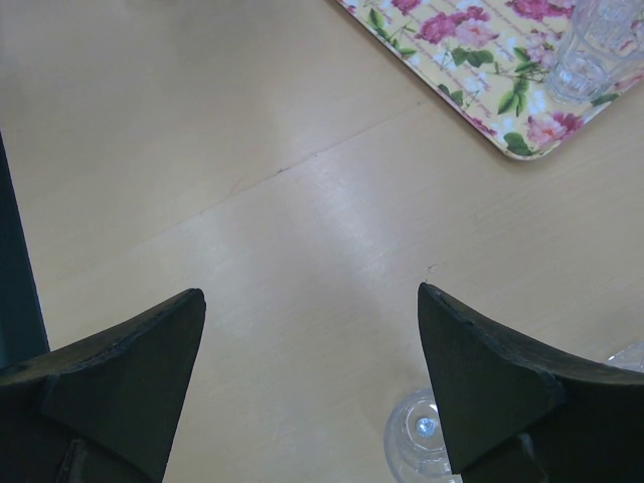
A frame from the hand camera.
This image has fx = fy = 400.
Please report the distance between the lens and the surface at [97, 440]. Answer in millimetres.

79

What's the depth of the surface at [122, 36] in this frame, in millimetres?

434

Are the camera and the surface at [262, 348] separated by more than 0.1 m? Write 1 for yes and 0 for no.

1

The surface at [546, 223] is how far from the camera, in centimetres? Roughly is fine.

32

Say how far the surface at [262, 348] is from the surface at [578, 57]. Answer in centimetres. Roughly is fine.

37

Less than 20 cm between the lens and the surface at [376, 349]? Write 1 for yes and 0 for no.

0

